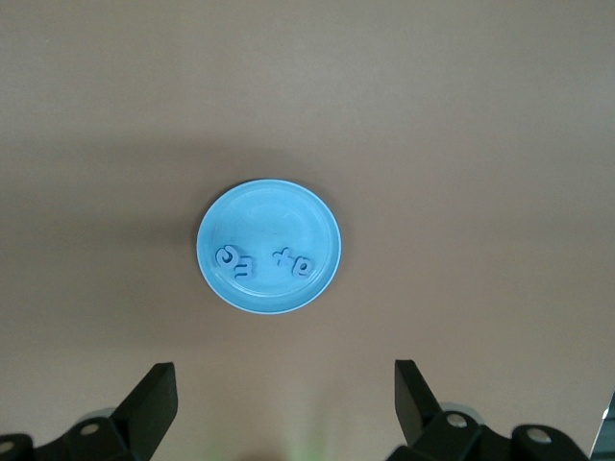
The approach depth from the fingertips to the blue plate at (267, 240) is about 0.368 m.
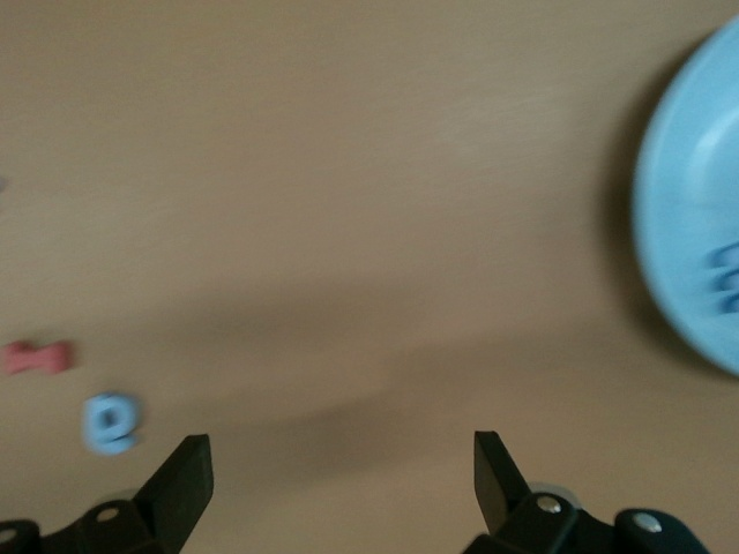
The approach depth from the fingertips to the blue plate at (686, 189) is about 0.079 m.
